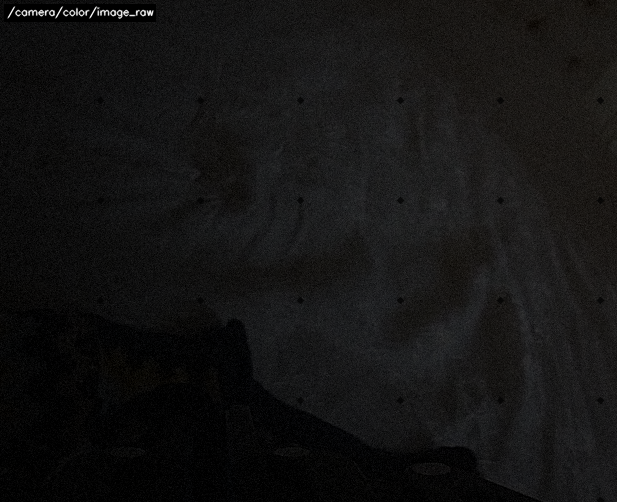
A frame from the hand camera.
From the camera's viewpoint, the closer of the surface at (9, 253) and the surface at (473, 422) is the surface at (9, 253).
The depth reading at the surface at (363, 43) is 81.9 cm.
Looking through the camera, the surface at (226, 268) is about 35.6 cm away.
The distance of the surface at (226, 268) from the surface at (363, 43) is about 55.8 cm.
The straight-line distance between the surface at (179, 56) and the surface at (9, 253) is 27.4 cm.
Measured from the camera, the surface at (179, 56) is 48.5 cm away.
